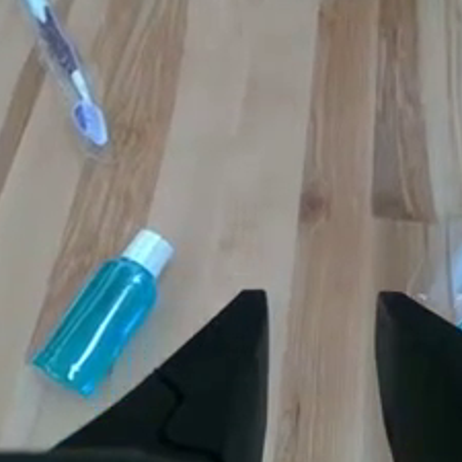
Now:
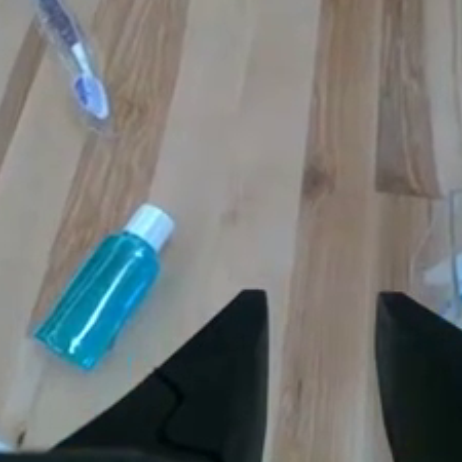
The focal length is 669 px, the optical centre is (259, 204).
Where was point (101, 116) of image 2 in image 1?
[100, 142]
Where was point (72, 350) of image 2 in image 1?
[71, 376]
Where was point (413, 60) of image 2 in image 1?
[408, 85]
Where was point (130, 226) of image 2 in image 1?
[128, 252]
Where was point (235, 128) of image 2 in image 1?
[232, 153]
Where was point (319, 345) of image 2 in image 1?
[317, 370]
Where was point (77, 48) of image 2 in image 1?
[76, 75]
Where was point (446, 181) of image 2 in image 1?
[442, 206]
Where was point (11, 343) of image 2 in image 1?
[10, 370]
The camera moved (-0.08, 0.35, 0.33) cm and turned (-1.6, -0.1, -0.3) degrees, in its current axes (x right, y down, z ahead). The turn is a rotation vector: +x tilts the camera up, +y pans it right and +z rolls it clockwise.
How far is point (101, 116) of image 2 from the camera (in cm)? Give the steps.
In image 1: (100, 142)
Lens distortion: small
Without the rotation = (100, 142) rotated by (1.6, 0.1, 0.3) degrees = (101, 122)
Shift in y = 122 - 116 = 6 px, too small to triangulate
Estimated depth ~ 40.9 cm
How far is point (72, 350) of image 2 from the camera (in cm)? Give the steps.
In image 1: (71, 376)
Lens distortion: small
Without the rotation = (71, 376) rotated by (1.6, 0.1, 0.3) degrees = (73, 355)
Shift in y = 355 - 350 = 5 px, too small to triangulate
Estimated depth ~ 32.5 cm
